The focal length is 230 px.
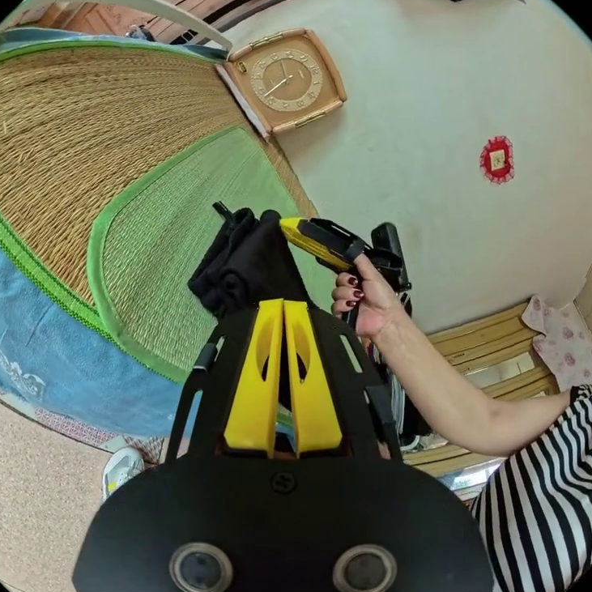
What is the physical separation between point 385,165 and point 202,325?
3.474 ft

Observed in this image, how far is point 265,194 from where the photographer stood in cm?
57.0

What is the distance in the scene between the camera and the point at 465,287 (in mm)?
1443

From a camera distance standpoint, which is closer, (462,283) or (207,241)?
(207,241)

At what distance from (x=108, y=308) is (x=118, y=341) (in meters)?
0.027

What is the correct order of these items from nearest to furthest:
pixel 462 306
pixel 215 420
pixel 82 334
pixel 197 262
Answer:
pixel 215 420 → pixel 82 334 → pixel 197 262 → pixel 462 306

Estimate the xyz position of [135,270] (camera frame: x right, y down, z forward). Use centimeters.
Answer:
(-14.5, -2.5, 17.7)

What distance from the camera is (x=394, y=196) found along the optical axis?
3.367ft

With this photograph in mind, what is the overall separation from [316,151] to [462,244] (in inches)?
40.16

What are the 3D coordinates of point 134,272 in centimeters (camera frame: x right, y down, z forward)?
(-14.5, -2.3, 17.6)

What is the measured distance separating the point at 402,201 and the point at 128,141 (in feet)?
3.790

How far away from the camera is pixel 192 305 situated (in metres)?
0.237

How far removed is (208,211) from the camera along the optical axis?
32.3 cm

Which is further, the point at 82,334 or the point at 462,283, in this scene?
the point at 462,283

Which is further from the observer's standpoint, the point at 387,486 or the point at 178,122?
the point at 178,122

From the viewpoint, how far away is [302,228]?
10.40 inches

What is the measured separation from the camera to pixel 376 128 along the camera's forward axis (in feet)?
2.618

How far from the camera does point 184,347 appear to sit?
20.7 centimetres

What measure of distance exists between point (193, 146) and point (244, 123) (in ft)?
1.323

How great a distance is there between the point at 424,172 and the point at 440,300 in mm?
1016

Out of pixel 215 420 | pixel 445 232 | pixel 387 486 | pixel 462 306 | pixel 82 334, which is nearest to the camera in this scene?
pixel 387 486

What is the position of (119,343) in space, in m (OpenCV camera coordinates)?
(-0.137, 0.035, 0.143)

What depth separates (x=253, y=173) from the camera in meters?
0.545
